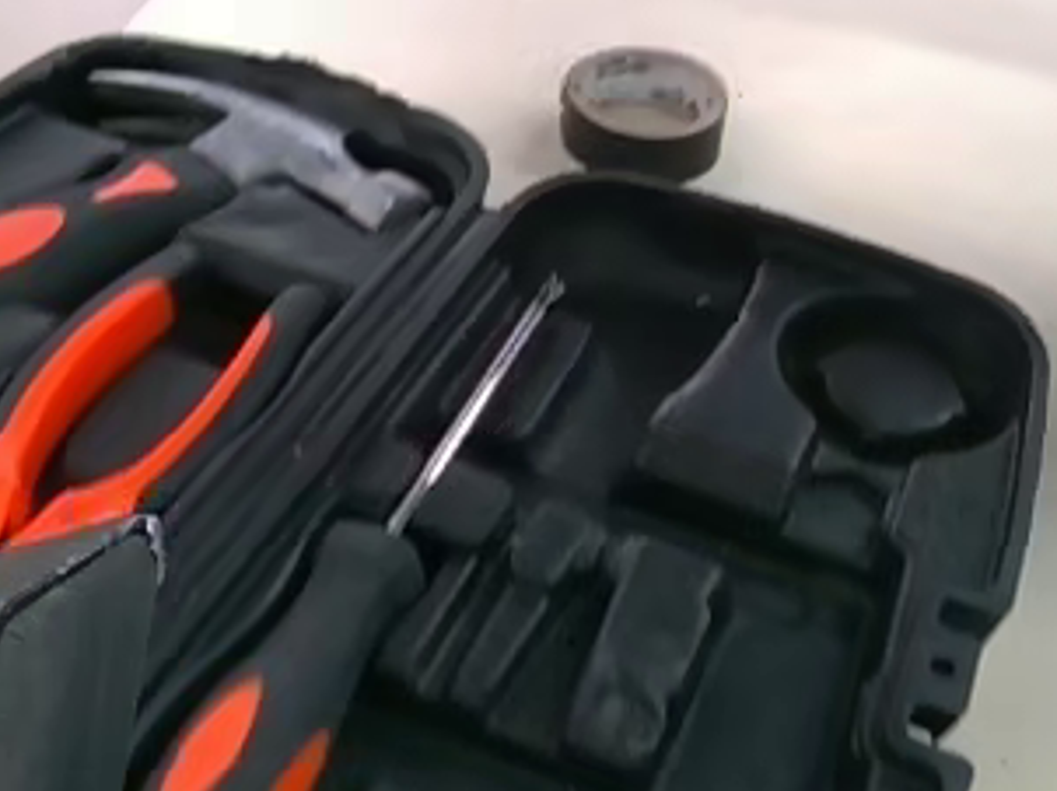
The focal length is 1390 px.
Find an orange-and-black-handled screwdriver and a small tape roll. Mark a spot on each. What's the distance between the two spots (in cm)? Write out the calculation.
Orange-and-black-handled screwdriver: at (229, 789), depth ≈ 23.5 cm
Small tape roll: at (642, 106), depth ≈ 41.6 cm
Difference in the image plane ≈ 19.0 cm
Depth difference = 41.6 − 23.5 = 18.1 cm
Distance = √(difference in the image plane² + depth difference²) = √(19.0² + 18.1²) = 26.2 cm
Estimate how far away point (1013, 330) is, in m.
0.325
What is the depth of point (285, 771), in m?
0.239
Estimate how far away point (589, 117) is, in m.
0.408
